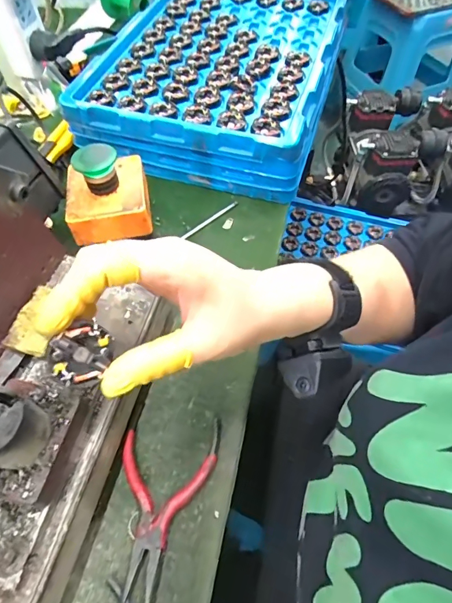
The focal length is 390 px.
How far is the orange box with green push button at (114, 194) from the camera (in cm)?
36.5
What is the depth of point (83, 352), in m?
0.189
